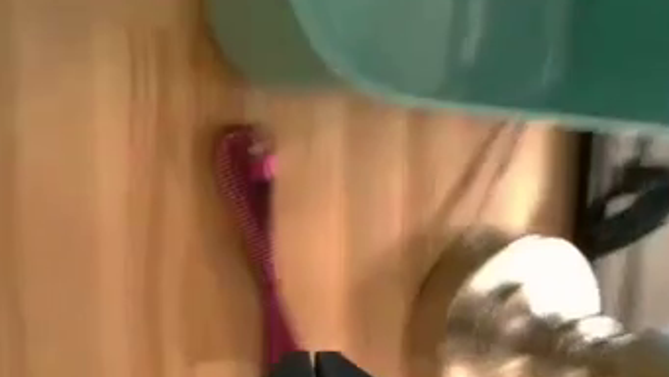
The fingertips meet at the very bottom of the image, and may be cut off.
In the gripper frame, the teal bin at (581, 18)'s up/down displacement from the approach line is 6.2 cm up.
The range from the camera to the teal bin is 38.6 cm.
To center on the teal bin, the arm must translate right.
